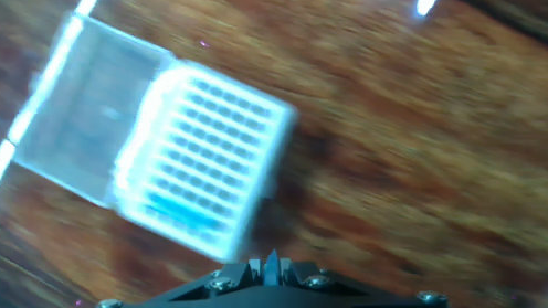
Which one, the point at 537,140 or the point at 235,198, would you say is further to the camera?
the point at 537,140

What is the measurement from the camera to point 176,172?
345 mm

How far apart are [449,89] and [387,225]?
118 mm

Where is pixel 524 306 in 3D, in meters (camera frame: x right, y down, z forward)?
(0.192, 0.117, 0.389)

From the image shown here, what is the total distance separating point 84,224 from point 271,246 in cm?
15.0

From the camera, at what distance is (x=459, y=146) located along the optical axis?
1.288ft

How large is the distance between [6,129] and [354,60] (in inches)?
11.30

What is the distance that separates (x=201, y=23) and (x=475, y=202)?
0.853 ft

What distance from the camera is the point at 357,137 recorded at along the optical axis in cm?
39.6

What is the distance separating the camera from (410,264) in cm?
39.4

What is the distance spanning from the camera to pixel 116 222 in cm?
40.4

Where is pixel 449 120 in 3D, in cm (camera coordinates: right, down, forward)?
(13.8, -2.6, 39.3)

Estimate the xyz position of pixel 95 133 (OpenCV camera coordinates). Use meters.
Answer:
(-0.144, -0.017, 0.404)

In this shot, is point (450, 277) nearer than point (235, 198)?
No

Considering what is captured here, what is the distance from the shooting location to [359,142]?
39.6 cm

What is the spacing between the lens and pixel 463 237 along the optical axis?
392 mm

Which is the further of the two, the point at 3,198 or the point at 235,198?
the point at 3,198

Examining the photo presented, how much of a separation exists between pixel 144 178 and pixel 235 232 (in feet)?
0.241

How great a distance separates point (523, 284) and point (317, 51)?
9.49 inches

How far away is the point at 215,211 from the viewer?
0.344 meters

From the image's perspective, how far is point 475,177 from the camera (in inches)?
15.42
